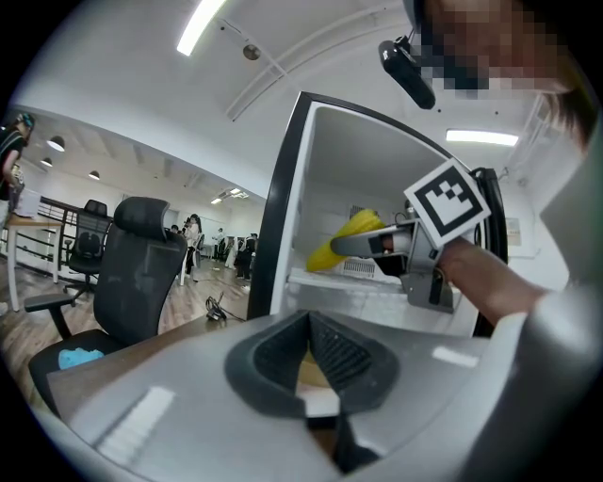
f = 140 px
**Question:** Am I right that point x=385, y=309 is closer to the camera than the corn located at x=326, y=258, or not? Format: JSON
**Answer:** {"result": false}

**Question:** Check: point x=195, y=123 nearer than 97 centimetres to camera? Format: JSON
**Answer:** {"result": false}

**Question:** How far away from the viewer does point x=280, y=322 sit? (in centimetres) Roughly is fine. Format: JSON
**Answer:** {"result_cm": 9}

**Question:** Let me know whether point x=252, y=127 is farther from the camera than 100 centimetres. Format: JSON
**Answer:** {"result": true}

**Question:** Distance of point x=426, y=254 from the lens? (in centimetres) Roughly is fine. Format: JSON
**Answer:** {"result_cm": 12}

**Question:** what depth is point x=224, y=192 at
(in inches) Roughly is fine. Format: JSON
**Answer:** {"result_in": 154}

